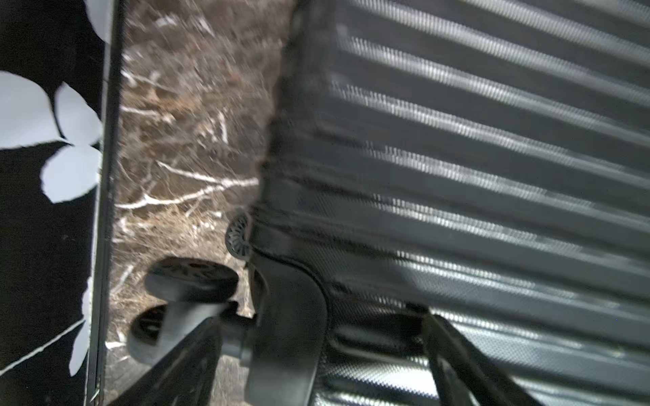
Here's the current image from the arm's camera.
> In this picture, how far from the camera is the point at (523, 109)?
around 11.8 centimeters
> From the camera's point of view, is the point at (194, 235) or the point at (525, 137) farther away?
the point at (194, 235)
> Estimate the real-world distance between the point at (525, 137) and the point at (523, 109).
around 1.4 centimeters
> Between the point at (412, 55) and the point at (128, 237), what's closest to the camera?
the point at (412, 55)
> the depth at the point at (387, 58)?
around 11.1 centimeters
> In this picture, how far from the camera is the point at (387, 23)?
around 11.1 centimeters
> Length of the straight line joining the point at (412, 55) and the point at (387, 58)?
around 1.3 centimeters
> how far apart the point at (194, 235) and the point at (387, 23)
around 29.9 centimeters
